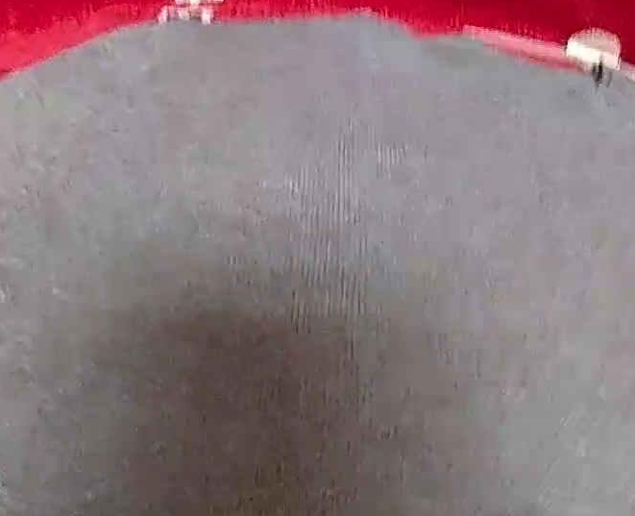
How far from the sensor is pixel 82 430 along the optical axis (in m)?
0.128

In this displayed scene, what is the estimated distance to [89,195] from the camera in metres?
0.185

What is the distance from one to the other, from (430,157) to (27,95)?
0.169 meters

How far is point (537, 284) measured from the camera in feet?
0.568

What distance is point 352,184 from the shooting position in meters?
0.197

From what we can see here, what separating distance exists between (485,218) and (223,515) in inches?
4.98

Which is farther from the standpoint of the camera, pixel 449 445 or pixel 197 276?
pixel 197 276

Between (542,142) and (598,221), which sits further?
(542,142)

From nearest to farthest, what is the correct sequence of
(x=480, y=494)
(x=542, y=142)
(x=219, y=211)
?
(x=480, y=494), (x=219, y=211), (x=542, y=142)

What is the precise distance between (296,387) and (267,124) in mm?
113

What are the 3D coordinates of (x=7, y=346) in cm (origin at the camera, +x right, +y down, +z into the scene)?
(-8.2, 2.0, 14.1)

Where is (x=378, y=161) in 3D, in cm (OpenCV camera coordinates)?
(2.2, -3.4, 20.8)

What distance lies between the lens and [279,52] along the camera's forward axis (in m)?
0.261

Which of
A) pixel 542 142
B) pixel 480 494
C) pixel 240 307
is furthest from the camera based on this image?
pixel 542 142

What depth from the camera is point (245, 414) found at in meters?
0.136

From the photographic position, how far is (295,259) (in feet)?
0.562

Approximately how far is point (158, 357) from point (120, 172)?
0.080m

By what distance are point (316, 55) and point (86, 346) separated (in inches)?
6.90

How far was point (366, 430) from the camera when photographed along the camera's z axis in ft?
0.444

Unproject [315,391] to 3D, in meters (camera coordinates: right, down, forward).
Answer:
(0.000, 0.032, 0.141)

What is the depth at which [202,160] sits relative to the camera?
0.201m

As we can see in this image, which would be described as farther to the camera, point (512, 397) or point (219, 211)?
point (219, 211)

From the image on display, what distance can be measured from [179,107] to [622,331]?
177 mm
